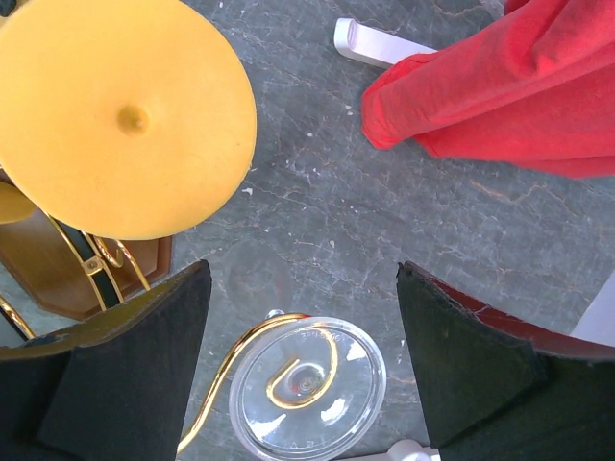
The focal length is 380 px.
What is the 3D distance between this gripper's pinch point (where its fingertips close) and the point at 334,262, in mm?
285

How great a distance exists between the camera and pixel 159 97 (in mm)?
113

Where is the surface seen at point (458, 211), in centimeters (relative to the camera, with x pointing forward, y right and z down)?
(47.0, 19.0, -2.5)

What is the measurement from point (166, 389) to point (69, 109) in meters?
0.083

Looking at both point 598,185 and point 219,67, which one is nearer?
point 219,67

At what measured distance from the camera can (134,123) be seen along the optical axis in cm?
11.2

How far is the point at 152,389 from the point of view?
93mm

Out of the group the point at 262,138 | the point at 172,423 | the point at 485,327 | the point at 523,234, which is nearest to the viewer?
the point at 485,327

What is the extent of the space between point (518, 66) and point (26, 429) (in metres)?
0.234

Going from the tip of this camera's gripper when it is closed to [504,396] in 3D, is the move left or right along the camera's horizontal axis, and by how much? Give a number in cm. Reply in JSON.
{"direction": "right", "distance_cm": 3.9}

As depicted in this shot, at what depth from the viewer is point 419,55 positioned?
37.0 centimetres

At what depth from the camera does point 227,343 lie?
1.338 ft

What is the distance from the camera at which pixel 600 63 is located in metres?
0.198

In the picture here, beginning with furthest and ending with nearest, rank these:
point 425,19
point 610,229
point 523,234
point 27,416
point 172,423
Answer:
point 610,229 → point 523,234 → point 425,19 → point 172,423 → point 27,416

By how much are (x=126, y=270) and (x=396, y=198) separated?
11.96 inches

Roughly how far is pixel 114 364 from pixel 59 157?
0.213 feet

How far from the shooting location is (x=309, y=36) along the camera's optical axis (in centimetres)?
39.2

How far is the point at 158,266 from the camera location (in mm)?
376

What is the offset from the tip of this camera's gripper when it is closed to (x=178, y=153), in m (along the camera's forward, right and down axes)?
(-0.032, -0.039, -0.042)

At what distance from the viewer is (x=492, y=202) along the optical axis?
0.482 m

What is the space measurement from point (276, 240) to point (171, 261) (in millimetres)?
110

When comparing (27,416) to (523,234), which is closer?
(27,416)

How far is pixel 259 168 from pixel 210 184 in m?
0.277

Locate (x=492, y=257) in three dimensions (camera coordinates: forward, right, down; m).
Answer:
(0.493, 0.245, 0.035)

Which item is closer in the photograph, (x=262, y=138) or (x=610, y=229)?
(x=262, y=138)

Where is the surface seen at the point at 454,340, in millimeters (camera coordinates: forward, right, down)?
(93, 37, 27)

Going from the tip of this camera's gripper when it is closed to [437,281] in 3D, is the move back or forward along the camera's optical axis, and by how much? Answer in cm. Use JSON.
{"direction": "back", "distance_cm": 3.0}
